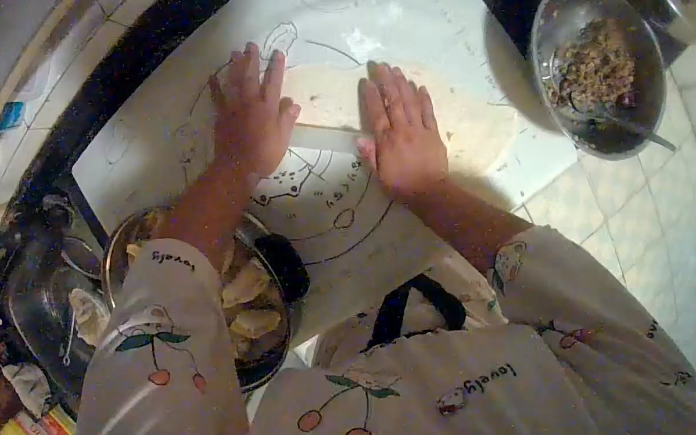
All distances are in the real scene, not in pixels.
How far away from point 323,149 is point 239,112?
0.114 metres

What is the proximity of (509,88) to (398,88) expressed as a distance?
0.155 m

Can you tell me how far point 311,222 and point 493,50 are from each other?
1.080ft

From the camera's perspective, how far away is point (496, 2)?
0.383 m

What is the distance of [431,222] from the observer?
40.2 centimetres

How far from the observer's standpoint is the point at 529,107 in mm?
409

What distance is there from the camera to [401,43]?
40.3 centimetres

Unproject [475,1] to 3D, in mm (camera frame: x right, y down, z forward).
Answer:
(170, -278, 382)

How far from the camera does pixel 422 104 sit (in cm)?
38.1

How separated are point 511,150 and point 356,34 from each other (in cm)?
24.6

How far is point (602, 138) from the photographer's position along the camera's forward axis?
15.81 inches

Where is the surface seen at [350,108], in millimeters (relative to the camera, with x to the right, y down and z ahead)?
(3, -133, 424)

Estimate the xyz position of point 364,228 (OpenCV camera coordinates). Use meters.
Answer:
(0.021, 0.014, 0.460)

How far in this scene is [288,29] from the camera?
15.91 inches

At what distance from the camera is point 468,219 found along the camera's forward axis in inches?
14.90

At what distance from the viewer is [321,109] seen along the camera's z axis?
42.3 cm
